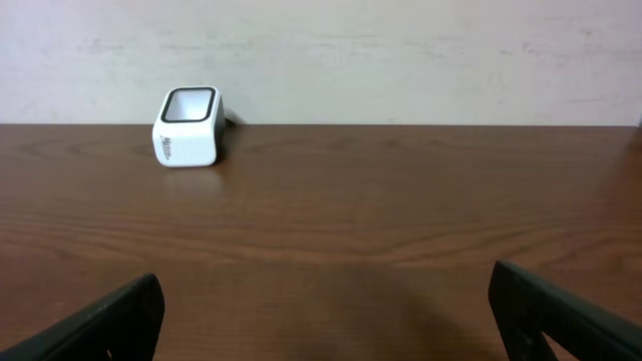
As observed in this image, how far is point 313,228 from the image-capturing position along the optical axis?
367mm

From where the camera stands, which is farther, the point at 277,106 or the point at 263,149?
the point at 277,106

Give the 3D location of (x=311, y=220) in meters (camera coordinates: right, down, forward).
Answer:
(-0.008, 0.047, 0.377)

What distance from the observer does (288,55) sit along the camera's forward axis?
548 mm

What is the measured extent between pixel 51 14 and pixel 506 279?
720 millimetres

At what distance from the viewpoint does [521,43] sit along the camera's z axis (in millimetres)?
531

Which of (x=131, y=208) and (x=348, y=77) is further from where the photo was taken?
(x=348, y=77)

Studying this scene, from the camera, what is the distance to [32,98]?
0.605 m

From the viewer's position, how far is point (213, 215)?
388 millimetres

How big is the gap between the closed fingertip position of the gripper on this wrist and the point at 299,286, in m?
0.212

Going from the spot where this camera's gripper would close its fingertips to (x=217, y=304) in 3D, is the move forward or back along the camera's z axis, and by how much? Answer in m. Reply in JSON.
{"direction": "forward", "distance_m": 0.187}

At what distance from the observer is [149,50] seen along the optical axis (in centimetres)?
55.0

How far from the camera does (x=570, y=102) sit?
0.581m

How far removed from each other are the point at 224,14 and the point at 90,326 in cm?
54.8

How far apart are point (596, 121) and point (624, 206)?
28.2 cm

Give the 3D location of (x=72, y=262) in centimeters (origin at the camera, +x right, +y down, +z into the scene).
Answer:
(-24.6, 8.3, 32.3)

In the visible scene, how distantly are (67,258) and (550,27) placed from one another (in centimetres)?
73.1

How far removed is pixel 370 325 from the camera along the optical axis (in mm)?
262

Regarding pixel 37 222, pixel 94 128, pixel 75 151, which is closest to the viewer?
pixel 37 222

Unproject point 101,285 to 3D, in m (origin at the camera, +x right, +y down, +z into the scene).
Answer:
(-0.200, 0.098, 0.299)

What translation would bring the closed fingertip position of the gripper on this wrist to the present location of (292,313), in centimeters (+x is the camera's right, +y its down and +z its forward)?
(-2.1, 7.8, 17.8)

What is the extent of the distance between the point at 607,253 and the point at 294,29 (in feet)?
1.646

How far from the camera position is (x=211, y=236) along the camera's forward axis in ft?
1.169

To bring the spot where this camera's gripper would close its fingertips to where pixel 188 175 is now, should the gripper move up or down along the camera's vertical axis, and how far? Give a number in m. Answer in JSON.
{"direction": "up", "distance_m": 0.039}

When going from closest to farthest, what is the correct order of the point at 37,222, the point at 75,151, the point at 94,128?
the point at 37,222, the point at 75,151, the point at 94,128

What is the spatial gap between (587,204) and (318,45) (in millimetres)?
441
